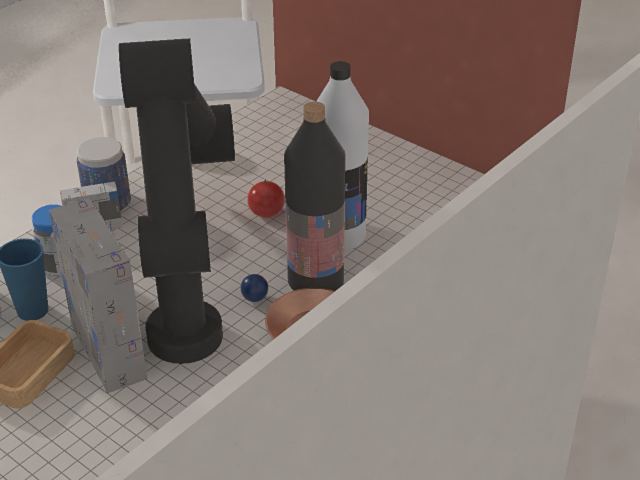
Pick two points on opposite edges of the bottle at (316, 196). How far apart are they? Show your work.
Actual size ≈ 8.5 cm
Opposite edges: (285, 196), (344, 196)
Apparent size = 344 - 285 = 59 px
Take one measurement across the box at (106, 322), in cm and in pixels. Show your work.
Actual size ≈ 26.4 cm
Opposite edges: (82, 200), (119, 388)
Apparent size = √((119 - 82)² + (388 - 200)²) = 192 px
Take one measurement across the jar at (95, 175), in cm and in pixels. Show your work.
Actual size ≈ 7.8 cm
Opposite edges: (79, 178), (126, 171)
Apparent size = √((126 - 79)² + (178 - 171)²) = 48 px
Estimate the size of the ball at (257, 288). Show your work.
Actual size ≈ 4.2 cm
Opposite edges: (240, 288), (268, 288)
Apparent size = 268 - 240 = 28 px
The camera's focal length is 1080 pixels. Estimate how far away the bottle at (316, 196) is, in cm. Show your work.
Depth = focal length · actual size / apparent size = 1080 · 8.5 / 59 = 155.6 cm
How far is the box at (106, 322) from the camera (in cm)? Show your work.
Depth = focal length · actual size / apparent size = 1080 · 26.4 / 192 = 148.5 cm
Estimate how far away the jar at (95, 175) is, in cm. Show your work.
Depth = focal length · actual size / apparent size = 1080 · 7.8 / 48 = 175.5 cm
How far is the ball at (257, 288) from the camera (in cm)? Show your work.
Depth = focal length · actual size / apparent size = 1080 · 4.2 / 28 = 162.0 cm
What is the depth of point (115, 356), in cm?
145.8
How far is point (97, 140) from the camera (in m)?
1.80
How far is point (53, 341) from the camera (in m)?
1.56
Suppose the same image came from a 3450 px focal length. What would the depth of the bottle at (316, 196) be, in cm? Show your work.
Depth = focal length · actual size / apparent size = 3450 · 8.5 / 59 = 497.0 cm
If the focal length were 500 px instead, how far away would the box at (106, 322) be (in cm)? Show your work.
Depth = focal length · actual size / apparent size = 500 · 26.4 / 192 = 68.8 cm
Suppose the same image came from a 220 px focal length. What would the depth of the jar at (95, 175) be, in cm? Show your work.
Depth = focal length · actual size / apparent size = 220 · 7.8 / 48 = 35.8 cm
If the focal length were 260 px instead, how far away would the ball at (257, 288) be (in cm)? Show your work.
Depth = focal length · actual size / apparent size = 260 · 4.2 / 28 = 39.0 cm
